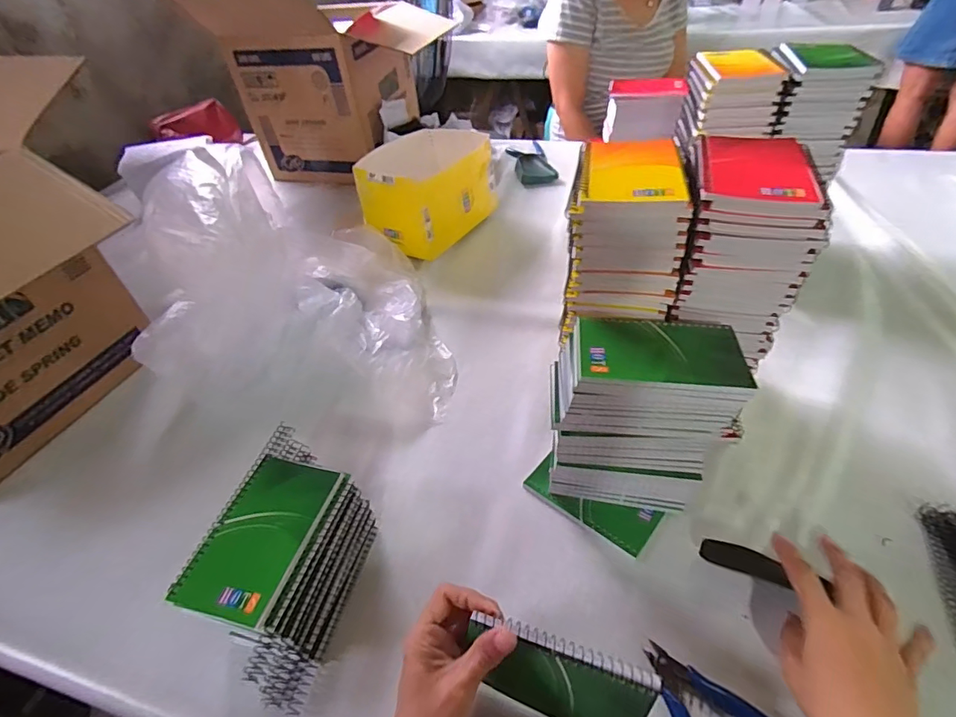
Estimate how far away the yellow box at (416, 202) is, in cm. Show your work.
Edge pixels: (357, 194), (497, 194)
Actual size ~ 25.6 cm
Apparent size = 497 - 357 = 140 px
Focal length ~ 470 px
Distance = focal length * actual size / apparent size = 470 * 25.6 / 140 = 85.9 cm
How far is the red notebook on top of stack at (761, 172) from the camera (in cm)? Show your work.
Edge pixels: (696, 181), (822, 183)
Actual size ~ 10.6 cm
Apparent size = sqrt((822 - 696)**2 + (183 - 181)**2) = 126 px
Distance = focal length * actual size / apparent size = 470 * 10.6 / 126 = 39.5 cm
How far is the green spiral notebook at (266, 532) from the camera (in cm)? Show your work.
Edge pixels: (296, 462), (208, 616)
Actual size ~ 14.7 cm
Apparent size = sqrt((296 - 208)**2 + (616 - 462)**2) = 177 px
Distance = focal length * actual size / apparent size = 470 * 14.7 / 177 = 39.0 cm
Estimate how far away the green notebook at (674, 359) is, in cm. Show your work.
Edge pixels: (572, 354), (749, 366)
Actual size ~ 14.8 cm
Apparent size = sqrt((749 - 572)**2 + (366 - 354)**2) = 177 px
Distance = focal length * actual size / apparent size = 470 * 14.8 / 177 = 39.3 cm
